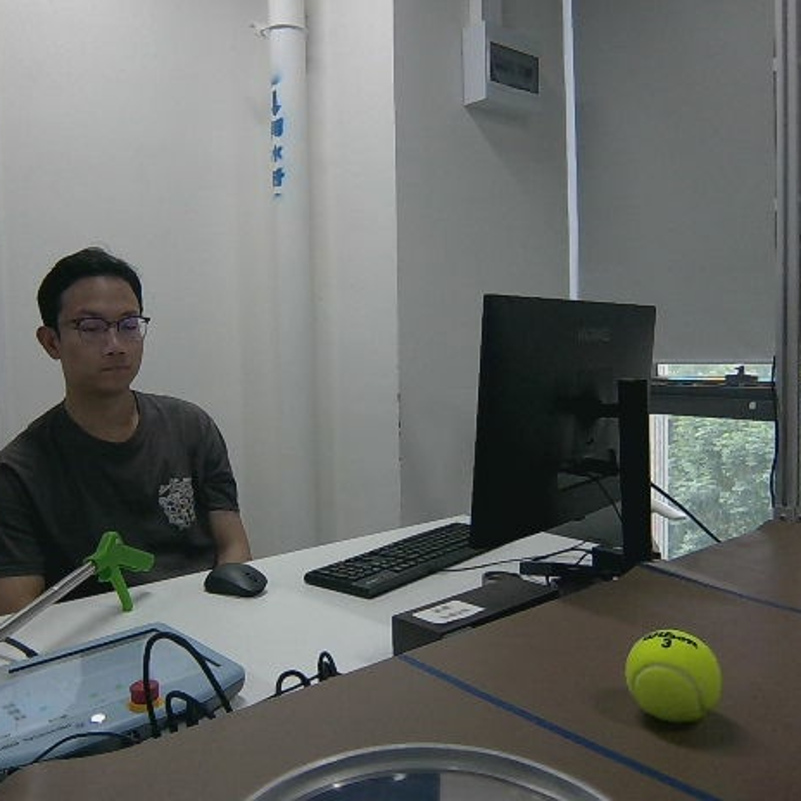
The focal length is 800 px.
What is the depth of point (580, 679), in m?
0.689
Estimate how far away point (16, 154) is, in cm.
229.8
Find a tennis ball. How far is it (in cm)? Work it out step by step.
Location: (672, 672)
Edge pixels: (625, 675), (720, 675)
Span in the image = 720 − 625 = 95 px
Physical span ≈ 6.8 cm
Distance = focal length × physical span / span in the image = 800 × 6.8 / 95 = 57.3 cm
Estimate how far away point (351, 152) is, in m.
2.475
